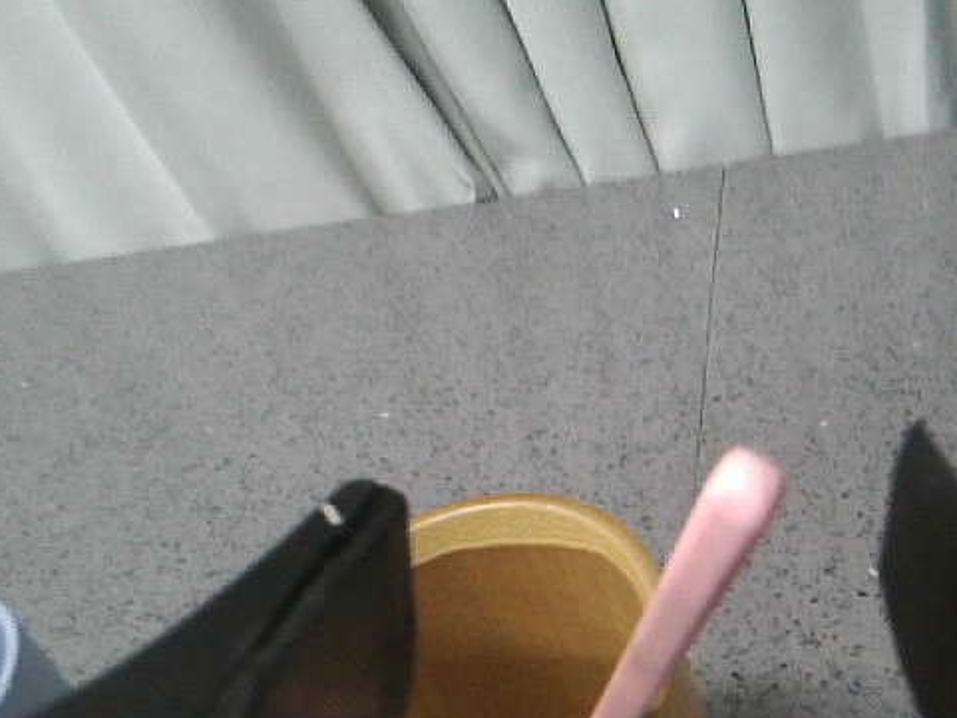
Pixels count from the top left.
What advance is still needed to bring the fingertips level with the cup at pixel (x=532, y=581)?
~8.2 centimeters
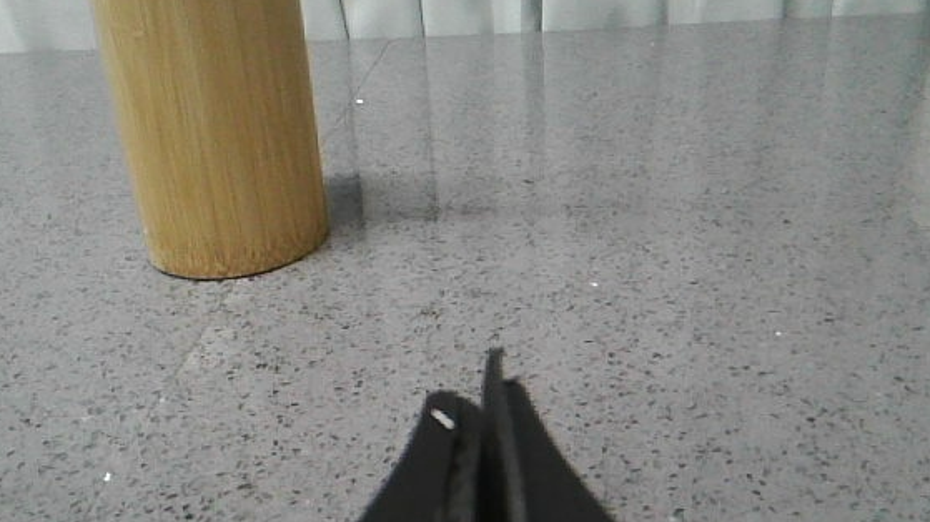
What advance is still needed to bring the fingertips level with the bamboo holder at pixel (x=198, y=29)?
~20.9 centimeters
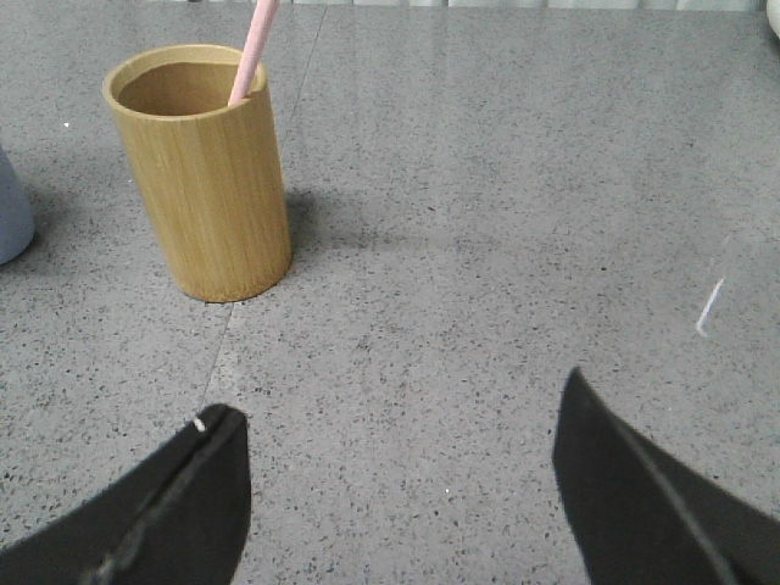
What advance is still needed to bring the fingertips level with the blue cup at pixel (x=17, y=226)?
~28.3 centimeters
